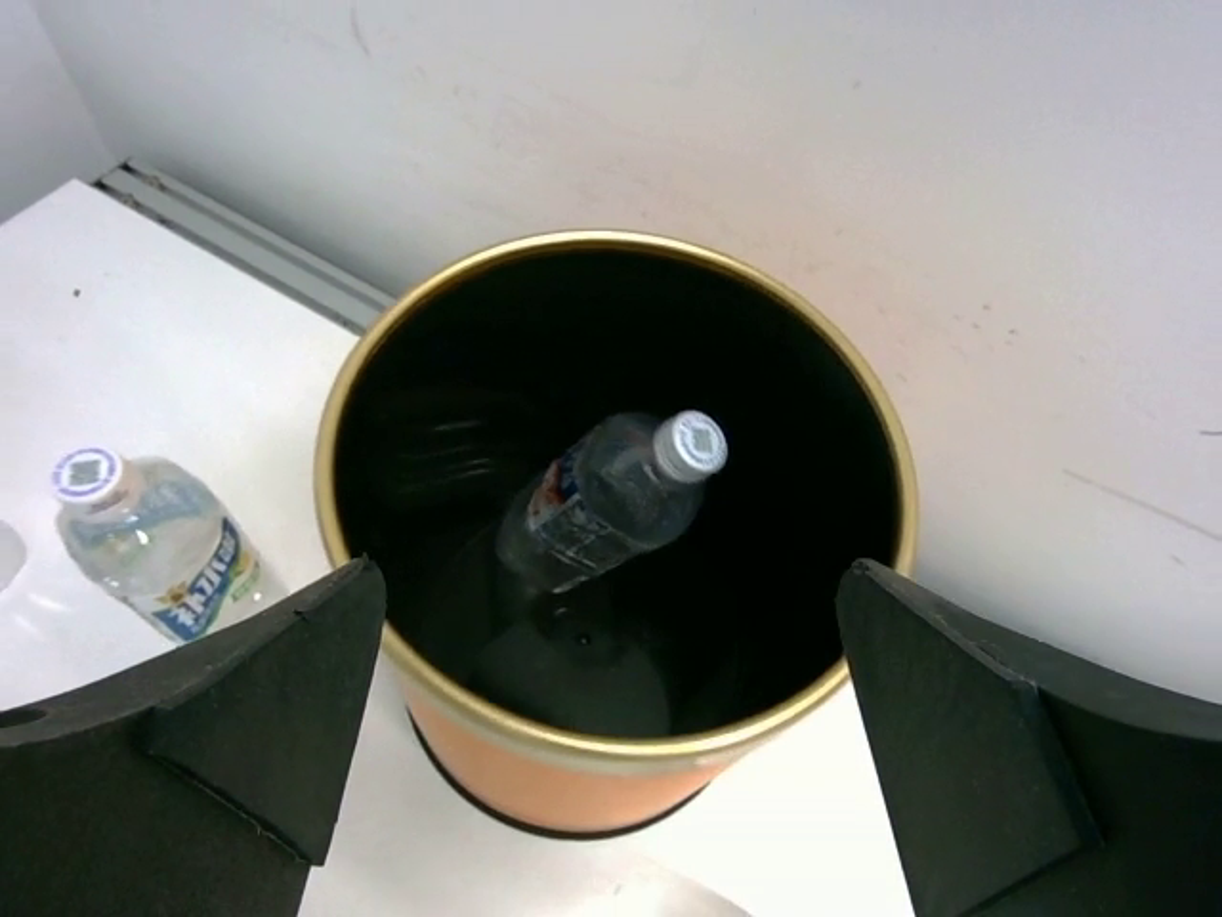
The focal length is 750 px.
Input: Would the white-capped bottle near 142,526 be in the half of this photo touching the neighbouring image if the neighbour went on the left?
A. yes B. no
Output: A
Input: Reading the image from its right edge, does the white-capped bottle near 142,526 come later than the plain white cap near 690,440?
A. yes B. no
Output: A
